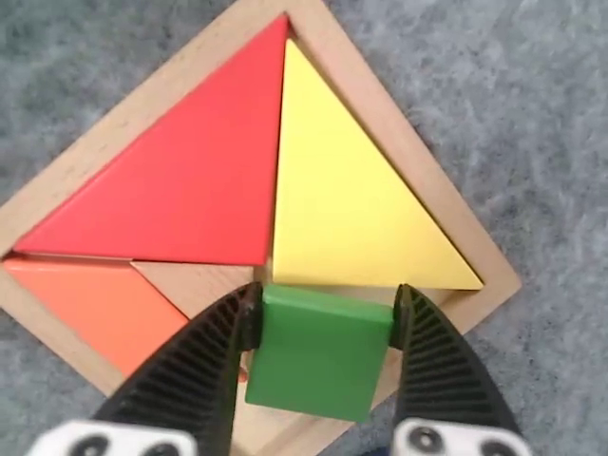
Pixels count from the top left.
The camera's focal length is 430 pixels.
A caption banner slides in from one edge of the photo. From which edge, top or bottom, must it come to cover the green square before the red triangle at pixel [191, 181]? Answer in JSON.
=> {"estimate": "bottom"}
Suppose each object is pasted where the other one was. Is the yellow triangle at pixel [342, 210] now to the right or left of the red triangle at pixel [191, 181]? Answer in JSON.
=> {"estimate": "left"}
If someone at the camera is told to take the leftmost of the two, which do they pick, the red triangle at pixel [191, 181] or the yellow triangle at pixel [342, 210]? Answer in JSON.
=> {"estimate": "the red triangle"}
